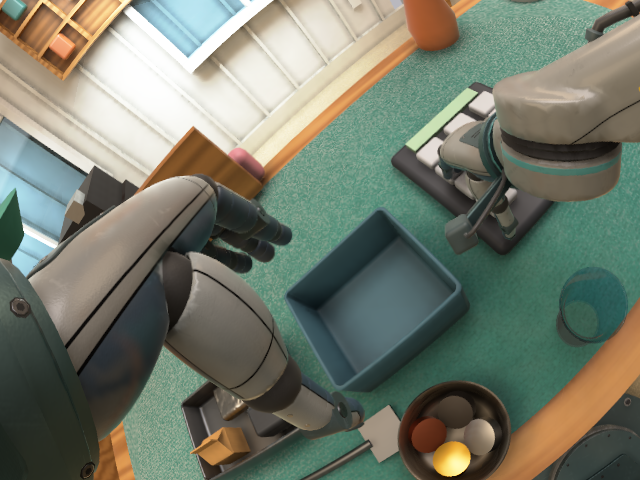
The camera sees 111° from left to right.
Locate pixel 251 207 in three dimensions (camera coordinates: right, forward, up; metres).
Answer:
(-0.033, 0.156, 0.016)

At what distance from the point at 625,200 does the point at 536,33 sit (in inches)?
15.69

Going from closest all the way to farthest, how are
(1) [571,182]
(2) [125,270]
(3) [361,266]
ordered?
(2) [125,270] < (1) [571,182] < (3) [361,266]

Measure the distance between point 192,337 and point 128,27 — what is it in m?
2.075

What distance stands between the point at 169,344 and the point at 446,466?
323 mm

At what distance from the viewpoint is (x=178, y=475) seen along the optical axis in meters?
0.459

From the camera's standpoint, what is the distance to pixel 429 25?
527mm

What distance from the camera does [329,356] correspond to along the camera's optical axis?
0.371 metres

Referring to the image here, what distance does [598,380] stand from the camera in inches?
9.41

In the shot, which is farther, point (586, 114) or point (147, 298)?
point (586, 114)

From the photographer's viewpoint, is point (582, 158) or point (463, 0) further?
point (463, 0)

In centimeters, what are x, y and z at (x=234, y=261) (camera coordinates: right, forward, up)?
(-5.2, 19.6, -1.3)

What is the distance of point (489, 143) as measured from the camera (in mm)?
213

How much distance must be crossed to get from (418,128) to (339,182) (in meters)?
0.165

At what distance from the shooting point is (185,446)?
0.481 m

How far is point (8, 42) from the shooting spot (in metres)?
1.008

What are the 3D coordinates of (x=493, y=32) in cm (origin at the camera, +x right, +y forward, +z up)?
(35.7, 52.0, 42.7)

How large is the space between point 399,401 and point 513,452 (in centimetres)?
15.0

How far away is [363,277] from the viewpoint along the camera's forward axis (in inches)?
17.79

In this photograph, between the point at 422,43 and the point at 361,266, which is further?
the point at 422,43

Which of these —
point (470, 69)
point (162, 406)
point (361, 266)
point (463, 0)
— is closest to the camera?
point (361, 266)

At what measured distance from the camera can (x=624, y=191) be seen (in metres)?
0.290

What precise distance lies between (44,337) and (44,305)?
10mm
